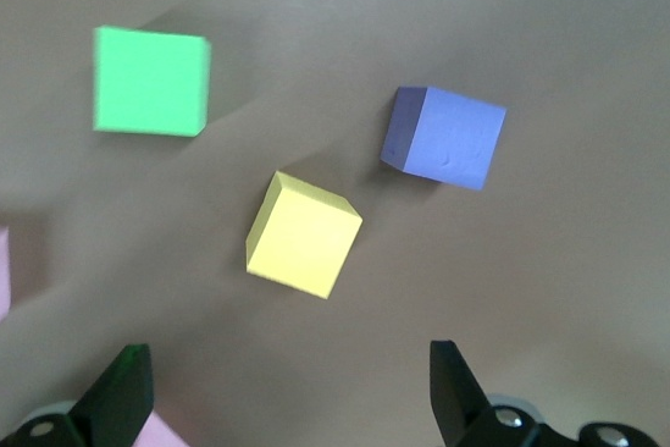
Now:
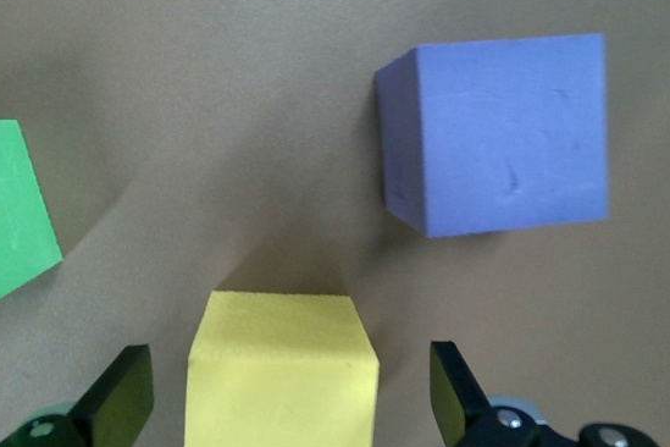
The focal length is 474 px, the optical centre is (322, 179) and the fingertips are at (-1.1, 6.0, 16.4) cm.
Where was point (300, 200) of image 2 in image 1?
[337, 141]
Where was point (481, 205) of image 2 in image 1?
[429, 166]
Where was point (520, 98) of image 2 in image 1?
[462, 124]
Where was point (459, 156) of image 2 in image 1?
[428, 141]
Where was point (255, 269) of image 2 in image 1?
[302, 166]
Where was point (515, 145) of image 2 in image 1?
[453, 145]
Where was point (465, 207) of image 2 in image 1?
[423, 164]
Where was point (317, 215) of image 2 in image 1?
[342, 151]
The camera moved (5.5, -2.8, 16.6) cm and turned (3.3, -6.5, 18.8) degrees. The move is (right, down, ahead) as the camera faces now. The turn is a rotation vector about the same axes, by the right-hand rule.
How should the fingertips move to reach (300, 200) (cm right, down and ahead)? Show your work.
Same point in image 1: (337, 141)
Lens distortion: small
With the camera's turn undone = (337, 141) rotated by (-3.3, 6.5, -18.8) degrees = (381, 156)
Parallax in x = 381 - 300 = 81 px
Pixels from centre = 381 - 322 = 59 px
Depth = (focal length · move right - pixels from centre · move ahead) / parallax = (474 · 5.5 - 59 · 16.6) / 81 = (2607 - 979.4) / 81 = 1627.6 / 81 = 20.1 cm
Right of the camera = (x - centre x) · depth / focal length = (300 - 322) · 20.1 / 474 = -0.9 cm
Down from the camera = (y - centre y) · depth / focal length = (200 - 179) · 20.1 / 474 = 0.9 cm
Offset = (right, down, depth) - fingertips = (-0.9, 0.9, 20.1) - (-1.1, 6.0, 16.4) = (0.2, -5.1, 3.7) cm
If I closed now, would that point be between the fingertips? no
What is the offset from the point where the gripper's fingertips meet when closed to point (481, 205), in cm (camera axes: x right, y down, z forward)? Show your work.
Same point in image 1: (429, 166)
Lens distortion: small
With the camera's turn undone = (429, 166) rotated by (-3.3, 6.5, -18.8) degrees = (480, 149)
Parallax in y = 149 - 205 = -56 px
Pixels from centre = 149 - 179 = -30 px
Depth = (focal length · move down - pixels from centre · move ahead) / parallax = (474 · (-2.8) - (-30) · 16.6) / (-56) = (-1327.2 - (-498)) / (-56) = -829.2 / (-56) = 14.8 cm
Right of the camera = (x - centre x) · depth / focal length = (481 - 322) · 14.8 / 474 = 5.0 cm
Down from the camera = (y - centre y) · depth / focal length = (205 - 179) · 14.8 / 474 = 0.8 cm
Offset = (right, down, depth) - fingertips = (5.0, 0.8, 14.8) - (-1.1, 6.0, 16.4) = (6.1, -5.2, -1.6) cm
If I closed now, would that point be between the fingertips? no
